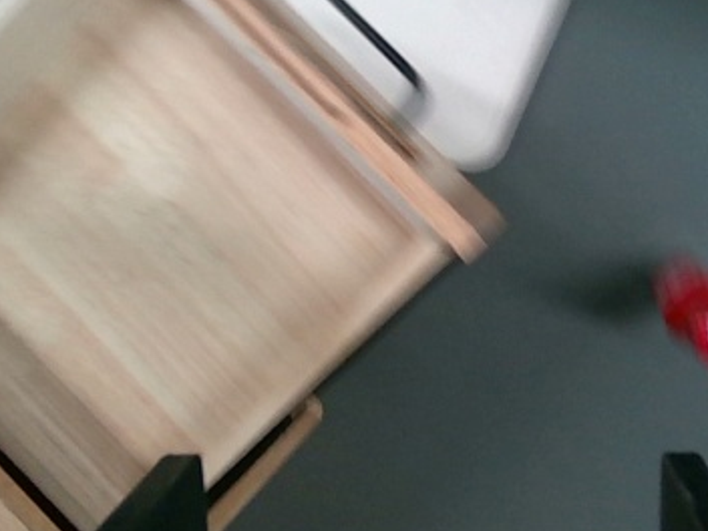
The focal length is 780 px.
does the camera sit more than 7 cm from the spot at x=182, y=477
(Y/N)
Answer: Y.
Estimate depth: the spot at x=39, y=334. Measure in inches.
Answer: 18.7 in or so.
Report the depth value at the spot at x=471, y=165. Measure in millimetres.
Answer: Approximately 670 mm.
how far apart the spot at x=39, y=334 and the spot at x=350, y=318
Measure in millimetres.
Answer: Just about 185 mm.
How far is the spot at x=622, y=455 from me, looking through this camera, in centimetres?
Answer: About 68.8 cm from the camera.
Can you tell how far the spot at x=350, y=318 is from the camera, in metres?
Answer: Maybe 0.415 m.
